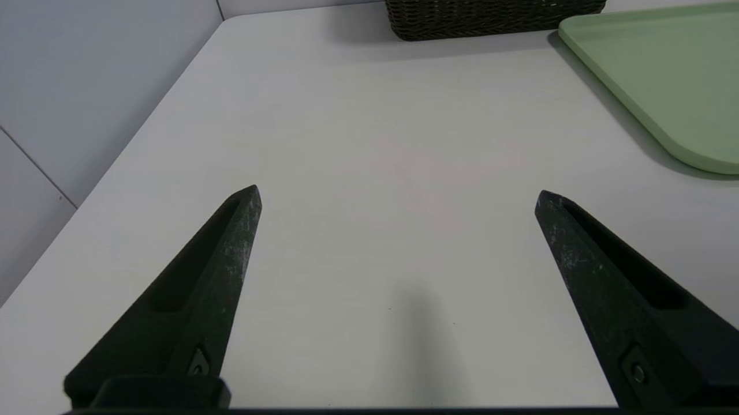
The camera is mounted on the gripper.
<question>which one closer to camera, the point at (235, 338) or the point at (265, 16)? Format: JSON</question>
<answer>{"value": "point at (235, 338)"}</answer>
<question>The point at (553, 270) and the point at (123, 113): which of them is farther from the lens? Format: JSON</question>
<answer>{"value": "point at (123, 113)"}</answer>
<question>depth from camera for the point at (236, 121)
Use inches. A rough figure will do. Format: JSON</question>
<answer>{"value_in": 14}</answer>
<question>Is the point at (331, 151) farther from the camera than the point at (153, 44)? Format: JSON</question>
<answer>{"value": false}</answer>
<question>Can you measure the point at (553, 270) to the point at (331, 151) in inches? A rough figure will do. Format: JSON</question>
<answer>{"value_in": 7}</answer>
<question>How far are the point at (123, 113) and the point at (153, 44) from each other in inches? A rough figure will do. Format: JSON</question>
<answer>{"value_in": 4}</answer>
